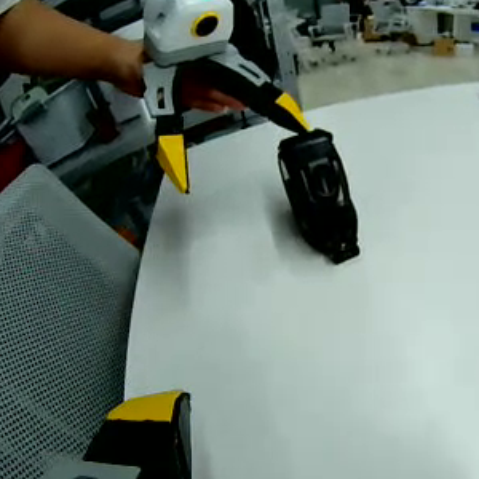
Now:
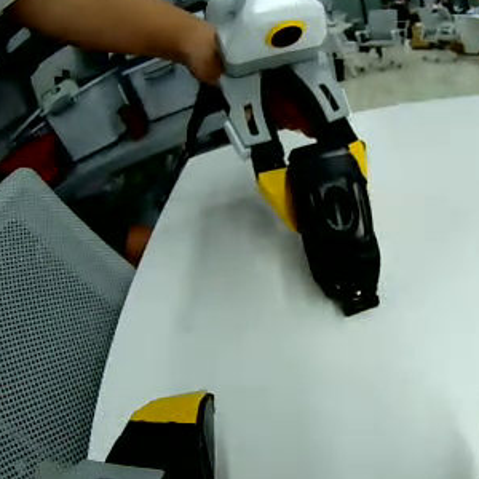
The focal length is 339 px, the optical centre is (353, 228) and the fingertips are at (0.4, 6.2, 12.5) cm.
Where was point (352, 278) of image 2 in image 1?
[337, 234]
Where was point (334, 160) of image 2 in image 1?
[318, 145]
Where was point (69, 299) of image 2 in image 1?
[84, 280]
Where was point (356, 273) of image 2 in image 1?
[341, 230]
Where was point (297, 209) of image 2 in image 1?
[292, 185]
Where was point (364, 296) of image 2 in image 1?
[348, 247]
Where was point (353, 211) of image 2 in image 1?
[335, 182]
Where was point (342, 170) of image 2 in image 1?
[324, 152]
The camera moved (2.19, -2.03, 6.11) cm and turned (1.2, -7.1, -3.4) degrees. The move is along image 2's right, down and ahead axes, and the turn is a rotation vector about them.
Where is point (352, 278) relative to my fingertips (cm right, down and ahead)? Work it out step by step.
Match in image 1: (337, 234)
Lens distortion: small
With the camera's turn undone = (337, 234) rotated by (-1.2, 7.1, 3.4) degrees = (379, 241)
Parallax in y = 241 − 278 = -37 px
Pixels from centre = 241 − 228 = 13 px
Depth = (focal length × move down − pixels from centre × move ahead) / parallax = (339 × (-2.03) − 13 × 6.11) / (-37) = (-688.17 − 79.43) / (-37) = -767.6 / (-37) = 20.7 cm
Right of the camera = (x − centre x) × depth / focal length = (352 − 353) × 20.7 / 339 = -0.1 cm
Down from the camera = (y − centre y) × depth / focal length = (278 − 228) × 20.7 / 339 = 3.1 cm
Offset = (right, down, depth) − fingertips = (-0.1, 3.1, 20.7) − (0.4, 6.2, 12.5) = (-0.5, -3.1, 8.2) cm
Would the fingertips close on that exact spot? no
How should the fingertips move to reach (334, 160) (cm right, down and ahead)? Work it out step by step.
Match in image 1: (318, 145)
Lens distortion: small
With the camera's turn undone = (318, 145) rotated by (-1.2, 7.1, 3.4) degrees = (365, 152)
Parallax in x = 365 − 334 = 31 px
Pixels from centre = 365 − 353 = 12 px
Depth = (focal length × move right − pixels from centre × move ahead) / parallax = (339 × 2.19 − 12 × 6.11) / 31 = (742.41 − 73.32) / 31 = 669.09 / 31 = 21.6 cm
Right of the camera = (x − centre x) × depth / focal length = (334 − 353) × 21.6 / 339 = -1.2 cm
Down from the camera = (y − centre y) × depth / focal length = (160 − 228) × 21.6 / 339 = -4.3 cm
Offset = (right, down, depth) − fingertips = (-1.2, -4.3, 21.6) − (0.4, 6.2, 12.5) = (-1.6, -10.5, 9.1) cm
Would the fingertips close on that exact spot? no
